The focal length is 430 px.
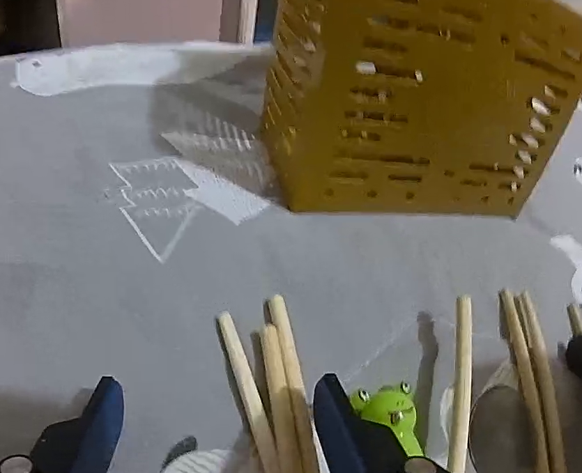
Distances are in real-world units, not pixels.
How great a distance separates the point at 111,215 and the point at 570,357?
0.726ft

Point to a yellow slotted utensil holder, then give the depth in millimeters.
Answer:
[419, 80], 162 millimeters

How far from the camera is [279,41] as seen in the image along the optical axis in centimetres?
19.8

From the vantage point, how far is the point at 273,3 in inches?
50.20

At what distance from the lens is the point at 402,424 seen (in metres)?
0.123

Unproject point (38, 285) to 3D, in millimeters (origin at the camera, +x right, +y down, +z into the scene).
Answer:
(-94, 17, 142)

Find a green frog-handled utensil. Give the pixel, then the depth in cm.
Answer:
(391, 411), 12.5 cm

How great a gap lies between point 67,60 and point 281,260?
0.715 feet

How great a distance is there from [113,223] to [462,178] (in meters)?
0.168

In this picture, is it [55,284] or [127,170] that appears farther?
[127,170]

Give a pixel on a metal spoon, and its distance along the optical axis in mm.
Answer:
(499,428), 138 mm

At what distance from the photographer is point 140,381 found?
0.127 metres

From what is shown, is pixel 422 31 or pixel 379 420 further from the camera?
pixel 422 31

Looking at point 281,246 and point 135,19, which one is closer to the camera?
point 281,246

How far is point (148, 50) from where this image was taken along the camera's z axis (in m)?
0.277

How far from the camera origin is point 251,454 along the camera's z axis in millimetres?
119

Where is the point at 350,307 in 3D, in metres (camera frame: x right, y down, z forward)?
(0.023, 0.027, 0.166)

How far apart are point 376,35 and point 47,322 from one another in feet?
0.517

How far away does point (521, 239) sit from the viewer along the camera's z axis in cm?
22.5

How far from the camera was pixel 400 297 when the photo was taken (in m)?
0.175
